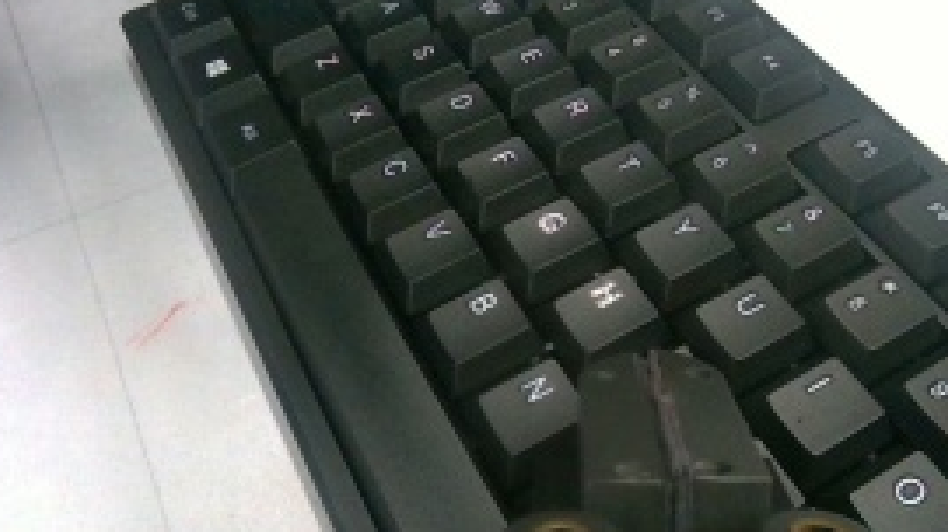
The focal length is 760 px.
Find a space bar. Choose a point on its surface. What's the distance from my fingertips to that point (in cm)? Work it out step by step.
Where the fingertips would meet: at (636, 417), depth ≈ 11.2 cm
Space bar: at (432, 502), depth ≈ 11.4 cm
Ahead = object depth - fingertip depth = 11.4 - 11.2 = 0.2 cm
Right of the fingertips ≈ -3.0 cm
Down from the fingertips ≈ 1.3 cm
Total distance = sqrt(ahead^2 + right^2 + down^2) = sqrt(0.2^2 + (-3.0)^2 + 1.3^2) = 3.3 cm
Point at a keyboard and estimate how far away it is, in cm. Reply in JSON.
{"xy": [536, 173], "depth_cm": 14.3}
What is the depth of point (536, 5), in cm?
17.2
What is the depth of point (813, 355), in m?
0.125
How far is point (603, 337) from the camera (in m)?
0.125
